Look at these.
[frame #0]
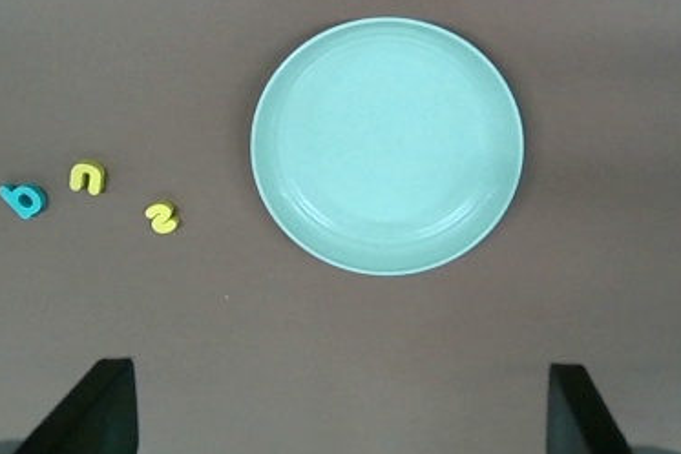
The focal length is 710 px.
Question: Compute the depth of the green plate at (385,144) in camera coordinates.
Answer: approximately 53.6 cm

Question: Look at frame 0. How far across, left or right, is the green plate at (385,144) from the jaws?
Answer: 0.8 cm right

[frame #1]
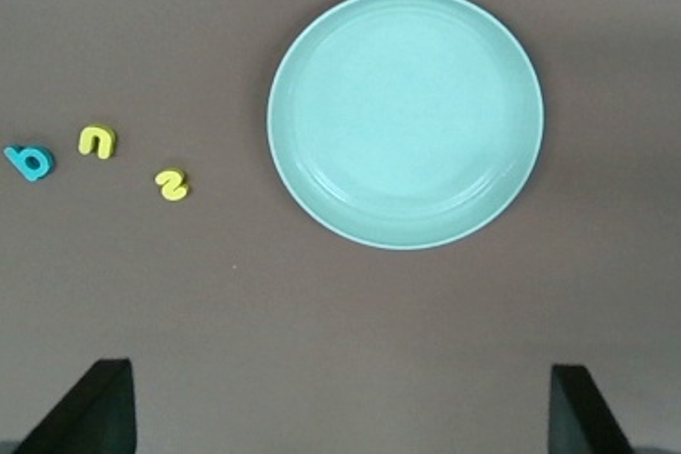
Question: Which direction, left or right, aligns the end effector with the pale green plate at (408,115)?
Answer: right

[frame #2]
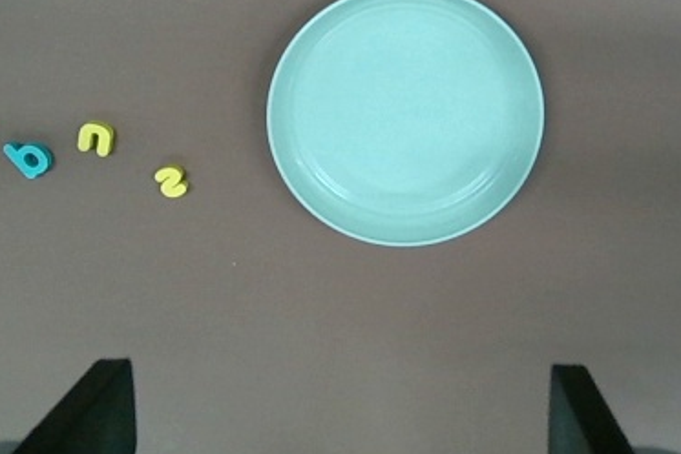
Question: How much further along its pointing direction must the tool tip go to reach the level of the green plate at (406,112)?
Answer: approximately 36.8 cm

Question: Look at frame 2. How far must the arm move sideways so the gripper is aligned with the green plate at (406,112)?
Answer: 2.2 cm right

